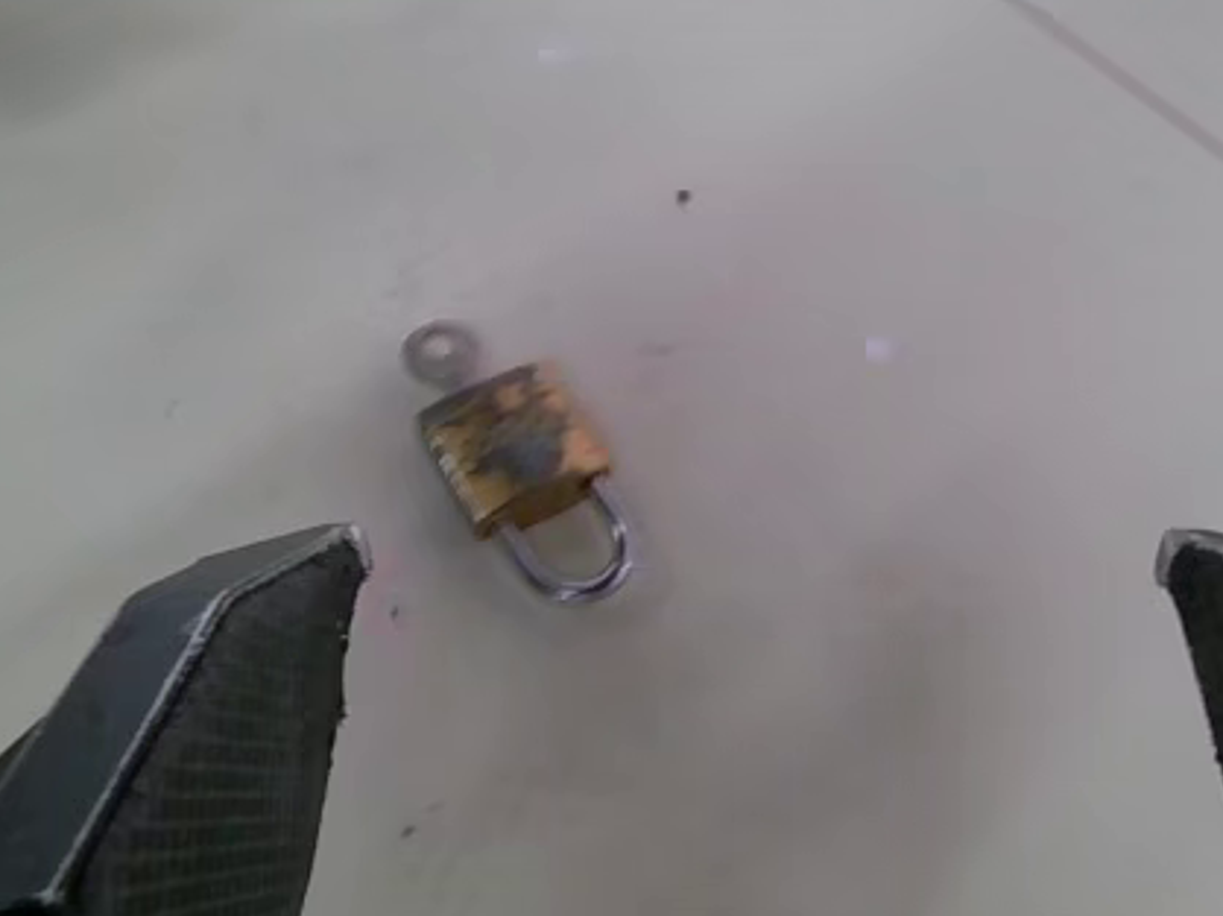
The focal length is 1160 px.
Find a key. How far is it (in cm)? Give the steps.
Pixel: (437, 349)
Opposite edges: (402, 355), (478, 355)
Span in the image = 478 - 402 = 76 px
Physical span ~ 1.4 cm
Depth = focal length * physical span / span in the image = 1160 * 1.4 / 76 = 21.4 cm
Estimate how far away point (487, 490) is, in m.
0.178
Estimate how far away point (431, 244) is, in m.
0.224
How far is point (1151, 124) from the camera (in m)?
0.266
